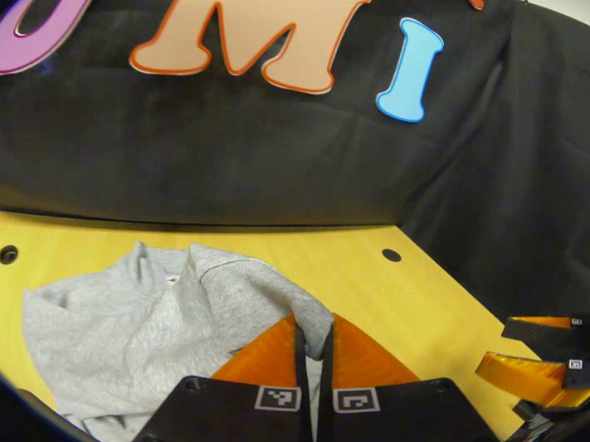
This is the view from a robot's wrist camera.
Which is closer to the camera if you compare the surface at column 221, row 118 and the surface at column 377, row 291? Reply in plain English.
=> The surface at column 221, row 118 is closer to the camera.
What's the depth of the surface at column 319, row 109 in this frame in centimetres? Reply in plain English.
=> Approximately 41.6 centimetres.
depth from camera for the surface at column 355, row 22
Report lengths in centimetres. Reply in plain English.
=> That's 31.3 centimetres.
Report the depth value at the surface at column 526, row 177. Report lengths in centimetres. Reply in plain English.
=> The camera is 46.9 centimetres from the surface at column 526, row 177.
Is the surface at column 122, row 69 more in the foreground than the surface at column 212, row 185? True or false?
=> True
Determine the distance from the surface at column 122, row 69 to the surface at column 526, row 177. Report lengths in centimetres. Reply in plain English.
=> About 86.4 centimetres.
